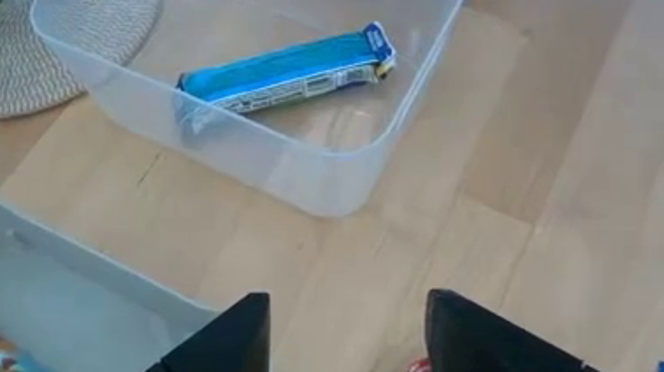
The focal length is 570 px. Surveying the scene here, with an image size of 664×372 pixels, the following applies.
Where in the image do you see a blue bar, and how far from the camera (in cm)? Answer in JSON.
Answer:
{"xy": [287, 71], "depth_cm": 33.4}

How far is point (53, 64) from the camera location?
361 mm

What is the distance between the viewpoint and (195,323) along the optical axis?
0.877ft

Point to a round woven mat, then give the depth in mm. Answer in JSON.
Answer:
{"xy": [23, 57], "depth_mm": 363}

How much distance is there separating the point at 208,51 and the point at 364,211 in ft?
0.498

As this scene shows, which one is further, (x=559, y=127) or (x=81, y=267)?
(x=559, y=127)

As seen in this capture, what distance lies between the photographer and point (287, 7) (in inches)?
15.36

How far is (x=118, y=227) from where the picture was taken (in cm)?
31.4

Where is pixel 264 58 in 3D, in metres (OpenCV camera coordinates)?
(-0.041, -0.075, 0.338)

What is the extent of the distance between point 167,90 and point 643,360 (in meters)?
0.263

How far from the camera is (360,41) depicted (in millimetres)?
349

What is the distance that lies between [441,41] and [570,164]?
115mm

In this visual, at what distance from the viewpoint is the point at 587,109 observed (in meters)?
0.356

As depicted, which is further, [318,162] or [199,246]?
[199,246]

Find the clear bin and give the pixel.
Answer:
(329,162)

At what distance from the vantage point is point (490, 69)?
369 mm

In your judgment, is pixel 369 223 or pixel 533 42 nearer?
pixel 369 223

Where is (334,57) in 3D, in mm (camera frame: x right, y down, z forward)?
(0, -76, 342)

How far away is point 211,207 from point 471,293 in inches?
5.87

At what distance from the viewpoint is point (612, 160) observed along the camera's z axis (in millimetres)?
340
